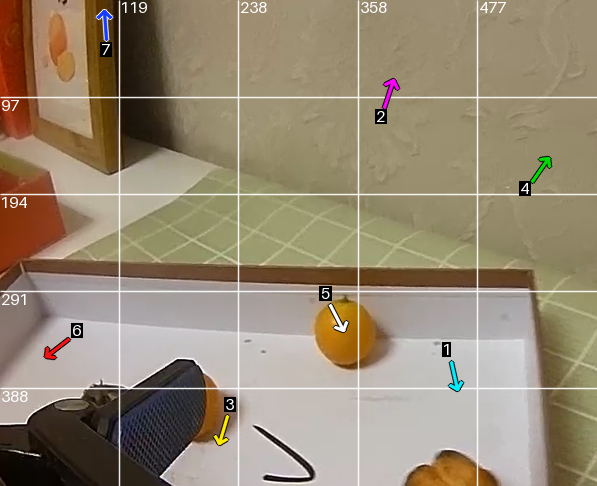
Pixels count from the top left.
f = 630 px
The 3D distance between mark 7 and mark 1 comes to 493mm.
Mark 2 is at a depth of 446mm.
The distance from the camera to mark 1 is 314mm.
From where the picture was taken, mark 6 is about 388mm away.
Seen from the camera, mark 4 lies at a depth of 381mm.
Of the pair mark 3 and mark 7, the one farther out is mark 7.
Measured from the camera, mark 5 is 327mm away.
